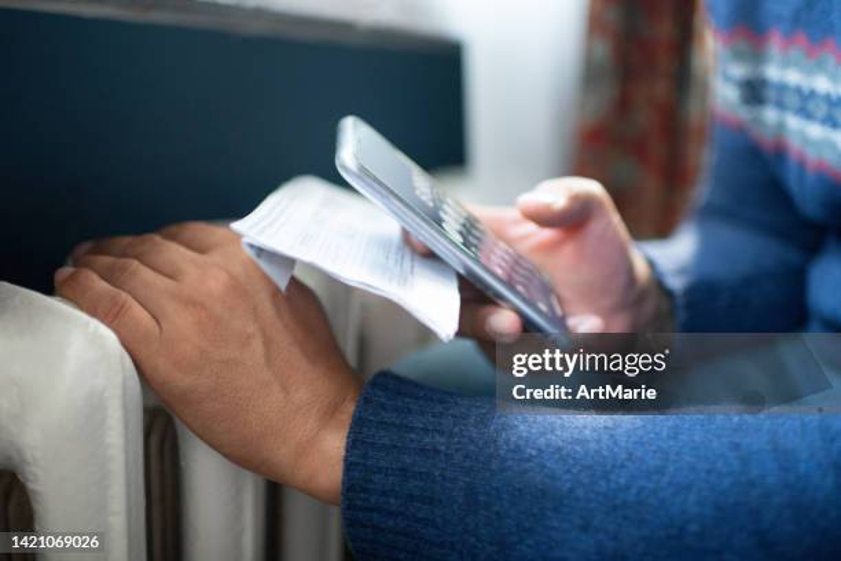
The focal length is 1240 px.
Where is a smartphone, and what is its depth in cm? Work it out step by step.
Position in the image: (445, 226)
Edge pixels: (338, 132), (566, 333)
Apparent size = sqrt((566 - 338)**2 + (333 - 132)**2) = 304 px
True size ~ 13.5 cm
Distance from the camera = focal length * true size / apparent size = 1240 * 13.5 / 304 = 55.1 cm
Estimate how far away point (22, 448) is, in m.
0.500
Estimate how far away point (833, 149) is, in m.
0.651
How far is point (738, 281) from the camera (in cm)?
74.2
